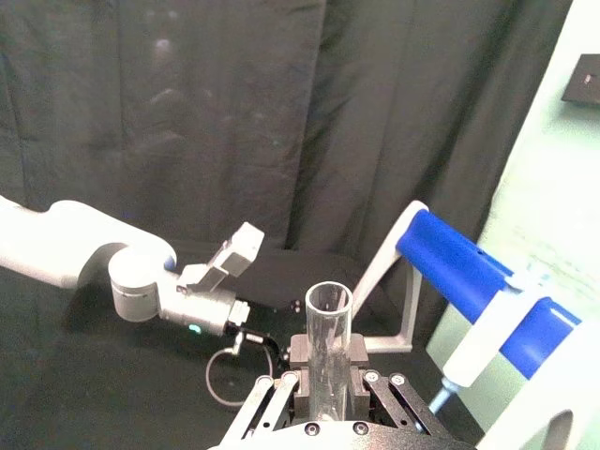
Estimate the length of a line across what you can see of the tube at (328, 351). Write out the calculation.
Actual size ~ 1.7 cm
Endpoints: (308, 351), (349, 351)
Apparent size = 349 - 308 = 41 px
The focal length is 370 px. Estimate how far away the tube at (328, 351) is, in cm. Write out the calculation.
Depth = focal length * actual size / apparent size = 370 * 1.7 / 41 = 15.3 cm
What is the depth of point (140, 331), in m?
0.568
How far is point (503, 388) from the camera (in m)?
0.857
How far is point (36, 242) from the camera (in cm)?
42.3
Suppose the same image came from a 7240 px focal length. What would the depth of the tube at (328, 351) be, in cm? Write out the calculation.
Depth = focal length * actual size / apparent size = 7240 * 1.7 / 41 = 300.2 cm
